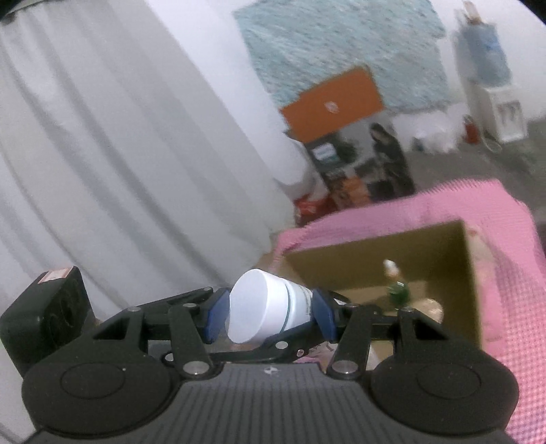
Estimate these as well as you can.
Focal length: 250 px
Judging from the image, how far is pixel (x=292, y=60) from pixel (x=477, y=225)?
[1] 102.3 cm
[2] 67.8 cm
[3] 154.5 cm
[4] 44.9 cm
[3] 154.5 cm
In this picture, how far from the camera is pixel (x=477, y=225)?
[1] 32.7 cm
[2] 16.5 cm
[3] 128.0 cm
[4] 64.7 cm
[1] 32.7 cm
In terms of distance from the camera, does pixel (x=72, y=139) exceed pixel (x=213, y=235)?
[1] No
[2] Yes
[1] No
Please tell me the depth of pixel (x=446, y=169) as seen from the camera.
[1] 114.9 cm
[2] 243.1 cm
[1] 114.9 cm
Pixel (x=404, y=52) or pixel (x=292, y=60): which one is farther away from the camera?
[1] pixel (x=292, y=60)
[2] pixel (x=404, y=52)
[1] pixel (x=292, y=60)
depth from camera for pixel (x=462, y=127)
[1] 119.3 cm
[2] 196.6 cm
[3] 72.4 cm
[1] 119.3 cm
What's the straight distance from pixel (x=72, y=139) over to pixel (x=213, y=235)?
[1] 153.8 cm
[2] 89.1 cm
[2] 89.1 cm
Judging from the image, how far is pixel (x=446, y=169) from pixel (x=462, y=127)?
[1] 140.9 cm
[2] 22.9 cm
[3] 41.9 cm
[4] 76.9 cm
[3] 41.9 cm
